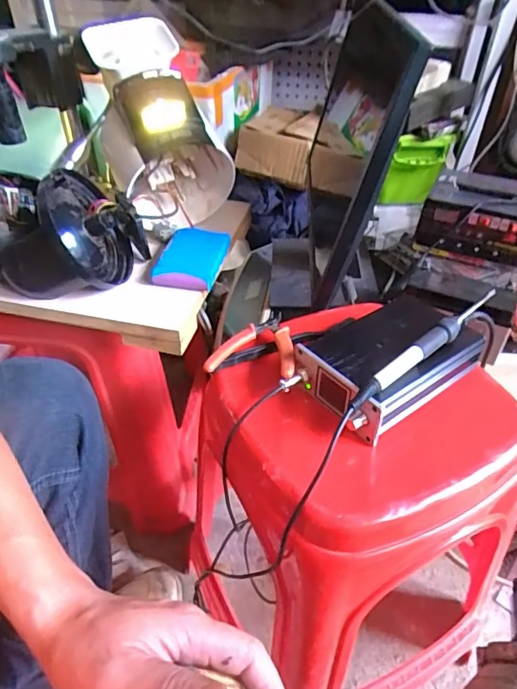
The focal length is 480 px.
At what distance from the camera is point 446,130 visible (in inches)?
42.23

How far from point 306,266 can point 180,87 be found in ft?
1.22

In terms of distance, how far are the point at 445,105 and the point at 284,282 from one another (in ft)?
2.07

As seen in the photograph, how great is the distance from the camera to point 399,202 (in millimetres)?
1205

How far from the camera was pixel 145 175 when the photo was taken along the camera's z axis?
567 millimetres

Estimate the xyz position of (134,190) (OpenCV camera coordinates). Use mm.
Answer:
(-150, -187, 584)

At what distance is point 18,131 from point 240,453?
17.19 inches

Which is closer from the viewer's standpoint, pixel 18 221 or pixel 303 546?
pixel 303 546

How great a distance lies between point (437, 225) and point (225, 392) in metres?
0.51

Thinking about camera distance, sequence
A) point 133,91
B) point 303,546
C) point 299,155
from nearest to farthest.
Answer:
point 303,546 < point 133,91 < point 299,155

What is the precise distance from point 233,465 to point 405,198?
37.68 inches

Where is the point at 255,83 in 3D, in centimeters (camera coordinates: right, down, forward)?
(-0.7, -65.5, 120.9)

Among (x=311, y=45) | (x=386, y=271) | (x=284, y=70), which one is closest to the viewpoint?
(x=386, y=271)

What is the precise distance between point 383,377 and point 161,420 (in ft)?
1.29

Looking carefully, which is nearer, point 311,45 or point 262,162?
point 262,162

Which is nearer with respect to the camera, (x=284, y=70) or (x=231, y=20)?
(x=231, y=20)

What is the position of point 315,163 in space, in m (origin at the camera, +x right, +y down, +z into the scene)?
(0.129, -0.409, 1.087)

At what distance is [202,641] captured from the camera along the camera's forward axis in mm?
268

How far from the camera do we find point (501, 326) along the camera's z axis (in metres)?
0.64

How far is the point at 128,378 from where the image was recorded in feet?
2.06

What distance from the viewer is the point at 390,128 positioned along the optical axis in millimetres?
461

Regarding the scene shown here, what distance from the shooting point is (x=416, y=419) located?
452mm

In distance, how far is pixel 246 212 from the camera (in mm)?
685
